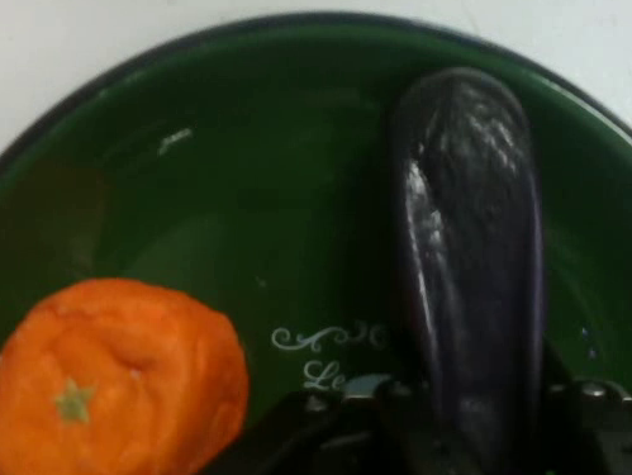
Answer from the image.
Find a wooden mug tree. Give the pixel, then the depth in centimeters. No wooden mug tree in this image
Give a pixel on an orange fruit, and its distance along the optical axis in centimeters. (118, 402), 18 cm
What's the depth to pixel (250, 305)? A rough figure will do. 23 cm
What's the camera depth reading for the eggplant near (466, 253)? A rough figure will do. 16 cm
